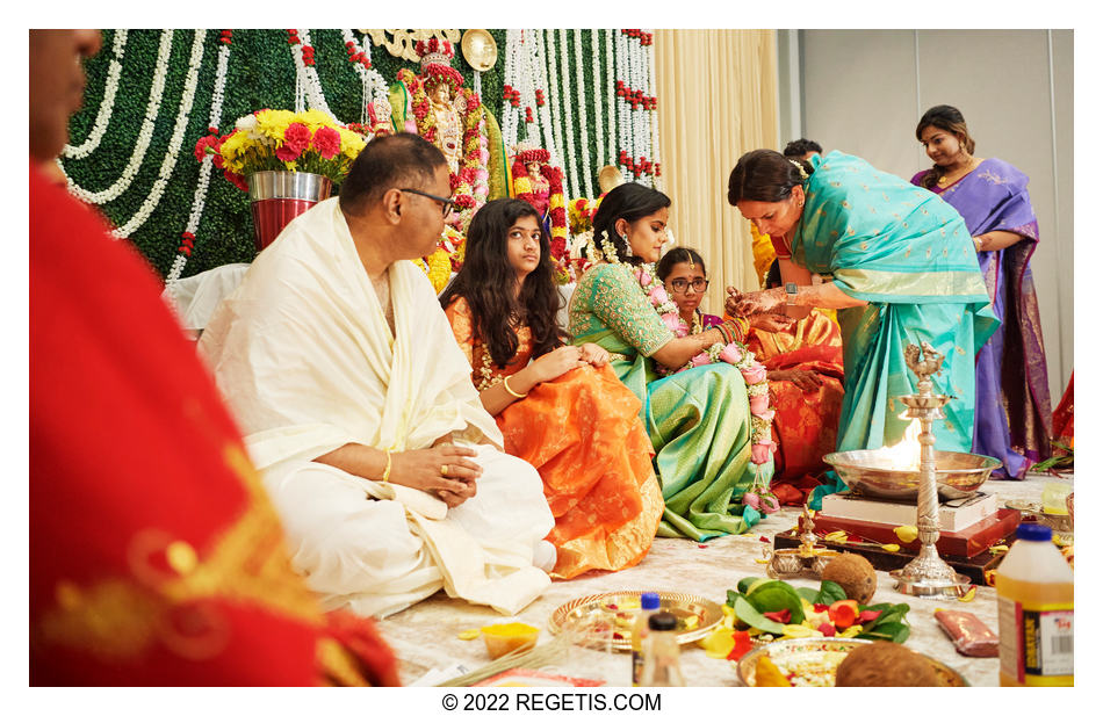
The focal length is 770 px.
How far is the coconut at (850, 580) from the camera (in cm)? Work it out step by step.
Edge pixels: (828, 560), (874, 594)
Actual size ≈ 15.1 cm
Size in the image = √((874 - 828)² + (594 - 560)²) = 57 px
Depth = focal length × actual size / size in the image = 770 × 15.1 / 57 = 204.0 cm
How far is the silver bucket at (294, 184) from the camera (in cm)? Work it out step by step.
Edge pixels: (248, 185), (331, 186)
Actual size ≈ 32.0 cm
Size in the image = √((331 - 248)² + (186 - 185)²) = 83 px
Depth = focal length × actual size / size in the image = 770 × 32.0 / 83 = 296.9 cm
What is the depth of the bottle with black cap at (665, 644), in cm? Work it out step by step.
Edge pixels: (662, 610), (662, 686)
Actual size ≈ 9.3 cm
Size in the image = 686 - 610 = 76 px
Depth = focal length × actual size / size in the image = 770 × 9.3 / 76 = 94.2 cm
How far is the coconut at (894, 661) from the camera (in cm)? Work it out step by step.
Edge pixels: (835, 673), (938, 673)
Actual size ≈ 17.7 cm
Size in the image = 938 - 835 = 103 px
Depth = focal length × actual size / size in the image = 770 × 17.7 / 103 = 132.3 cm
